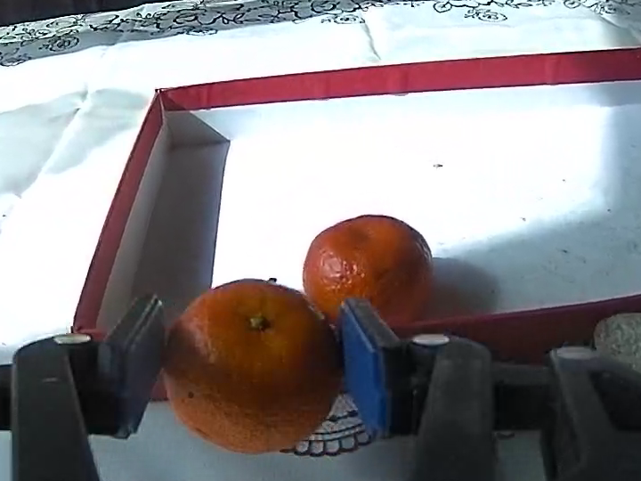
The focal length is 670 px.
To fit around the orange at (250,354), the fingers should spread 38 millimetres.
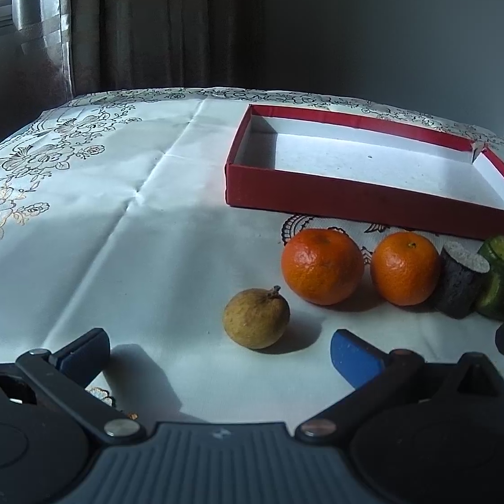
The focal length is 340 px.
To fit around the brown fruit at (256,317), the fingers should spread 30 millimetres.
